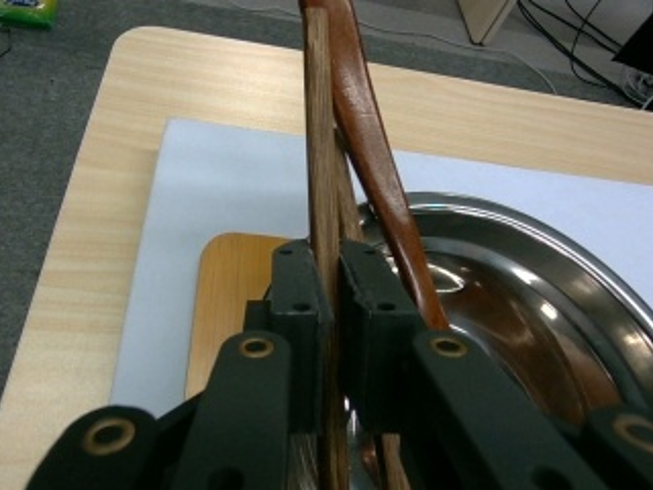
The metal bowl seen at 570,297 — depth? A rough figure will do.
~0.15 meters
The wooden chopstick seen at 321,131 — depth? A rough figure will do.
~0.10 meters
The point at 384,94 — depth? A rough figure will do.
~0.28 meters
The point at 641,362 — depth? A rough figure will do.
~0.13 meters
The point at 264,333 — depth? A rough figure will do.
~0.07 meters
